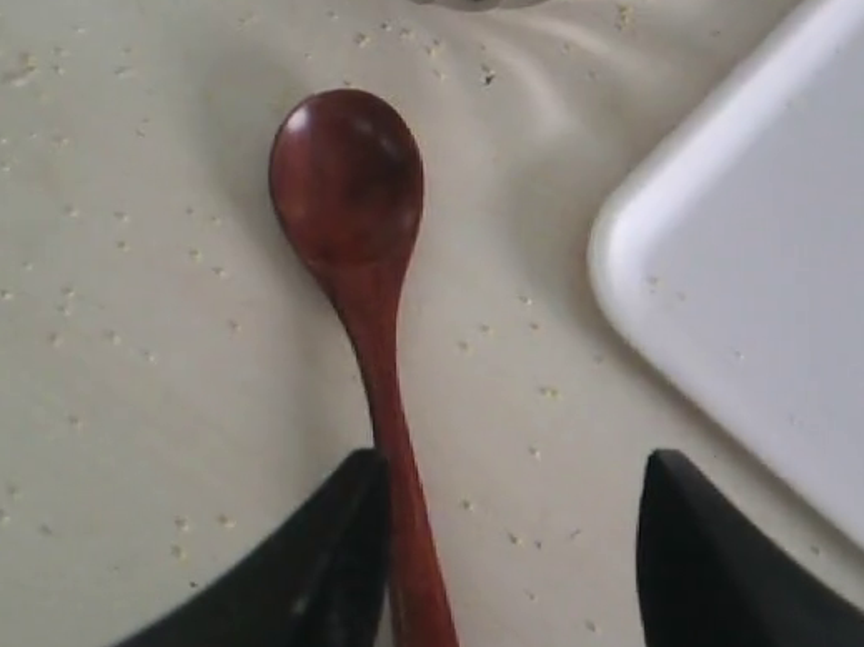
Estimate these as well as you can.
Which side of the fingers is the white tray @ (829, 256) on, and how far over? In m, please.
0.095 metres right.

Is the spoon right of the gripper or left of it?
Should be left.

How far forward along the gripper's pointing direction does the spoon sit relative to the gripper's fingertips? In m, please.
0.124 metres forward.

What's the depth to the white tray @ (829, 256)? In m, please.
0.251 metres from the camera.

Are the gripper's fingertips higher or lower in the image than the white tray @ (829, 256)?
In the image, the gripper's fingertips appear lower than the white tray @ (829, 256).

